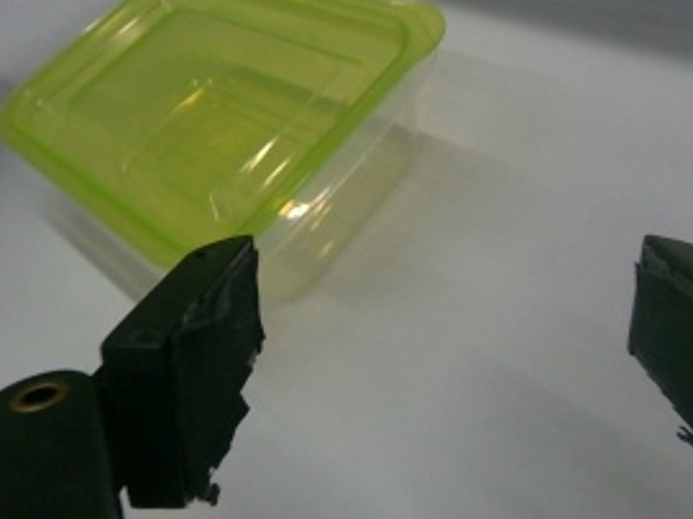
Q1. i need the depth for point (167, 438)
A) 115 millimeters
B) 71 millimeters
A1. B

Q2. Quick check: how far is point (479, 60) from the container at pixel (221, 98)?
A) 107 millimeters
B) 61 millimeters
A2. A

Q3. Along the viewing direction, how far away is the container at pixel (221, 98)?
A) 83 millimeters
B) 232 millimeters
C) 139 millimeters
A3. B

Q4. Please tell me the depth of point (70, 47) as seen from the camera.
A) 350 millimeters
B) 153 millimeters
C) 232 millimeters
D) 101 millimeters
A4. C

Q5. I want to know how far point (70, 47) is from point (147, 366).
A) 102 millimeters
B) 210 millimeters
A5. B

Q6. What's the length of the vector from point (497, 228) to point (645, 195)?
A) 47 millimeters
B) 75 millimeters
C) 120 millimeters
A6. A

